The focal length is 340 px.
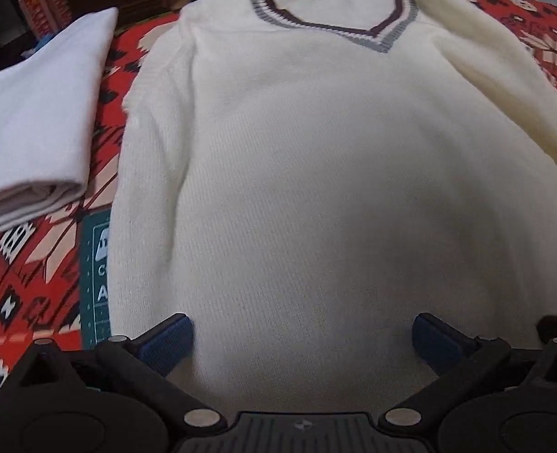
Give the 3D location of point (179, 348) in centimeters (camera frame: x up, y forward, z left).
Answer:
(-4.9, 13.0, 4.1)

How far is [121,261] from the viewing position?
0.16m

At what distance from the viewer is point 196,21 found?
0.26 m

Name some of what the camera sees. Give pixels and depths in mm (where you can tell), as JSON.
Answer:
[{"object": "cream V-neck sweater", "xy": [327, 176], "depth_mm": 191}, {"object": "folded white garment", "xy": [14, 138]}]

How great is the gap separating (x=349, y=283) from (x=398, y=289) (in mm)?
24

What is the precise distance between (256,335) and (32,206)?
18.3cm

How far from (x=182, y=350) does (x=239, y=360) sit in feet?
0.09

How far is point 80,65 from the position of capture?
24.1cm

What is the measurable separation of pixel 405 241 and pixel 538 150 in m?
0.14

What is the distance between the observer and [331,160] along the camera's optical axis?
19.6 cm

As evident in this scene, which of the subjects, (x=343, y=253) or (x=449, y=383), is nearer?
(x=449, y=383)

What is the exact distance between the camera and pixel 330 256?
168mm

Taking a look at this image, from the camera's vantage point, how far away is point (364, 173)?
190 mm

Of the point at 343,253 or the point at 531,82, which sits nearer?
the point at 343,253

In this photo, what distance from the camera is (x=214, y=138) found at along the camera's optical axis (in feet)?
0.69

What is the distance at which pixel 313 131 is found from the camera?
20.9 cm

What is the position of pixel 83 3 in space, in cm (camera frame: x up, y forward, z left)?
(107.4, 118.6, 95.8)

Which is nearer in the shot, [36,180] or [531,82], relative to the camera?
[36,180]
